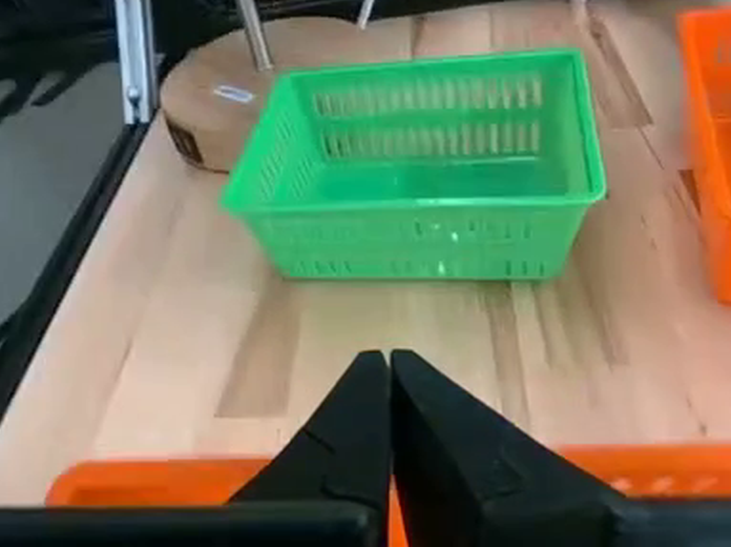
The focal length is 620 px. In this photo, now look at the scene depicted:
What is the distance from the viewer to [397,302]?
0.944ft

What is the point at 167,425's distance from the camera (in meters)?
0.26

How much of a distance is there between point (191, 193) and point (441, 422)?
329 millimetres

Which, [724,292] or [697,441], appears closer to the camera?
[697,441]

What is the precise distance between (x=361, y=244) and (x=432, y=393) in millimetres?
188

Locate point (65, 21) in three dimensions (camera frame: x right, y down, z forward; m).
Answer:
(-0.296, -0.249, 0.592)

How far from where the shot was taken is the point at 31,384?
287 millimetres

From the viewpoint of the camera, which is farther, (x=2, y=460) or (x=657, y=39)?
(x=657, y=39)

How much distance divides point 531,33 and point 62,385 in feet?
1.25

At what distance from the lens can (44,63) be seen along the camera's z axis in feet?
1.87

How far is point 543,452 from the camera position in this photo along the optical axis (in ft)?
0.23

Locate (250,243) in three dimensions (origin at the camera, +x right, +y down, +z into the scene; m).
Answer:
(-0.062, -0.017, 0.334)

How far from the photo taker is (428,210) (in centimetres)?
24.6

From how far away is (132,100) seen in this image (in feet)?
1.51

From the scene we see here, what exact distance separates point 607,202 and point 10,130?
2898 millimetres

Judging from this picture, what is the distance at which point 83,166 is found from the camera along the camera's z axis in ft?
1.50

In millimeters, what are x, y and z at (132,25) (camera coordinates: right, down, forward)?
(-177, -189, 459)

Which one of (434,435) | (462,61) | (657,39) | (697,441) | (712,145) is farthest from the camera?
(657,39)

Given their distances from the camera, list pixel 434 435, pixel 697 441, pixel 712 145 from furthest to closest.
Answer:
1. pixel 712 145
2. pixel 697 441
3. pixel 434 435

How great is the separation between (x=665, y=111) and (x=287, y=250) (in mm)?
231

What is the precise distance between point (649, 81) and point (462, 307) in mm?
208

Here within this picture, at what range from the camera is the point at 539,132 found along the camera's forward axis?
33.1cm

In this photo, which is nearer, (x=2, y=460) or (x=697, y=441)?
(x=697, y=441)
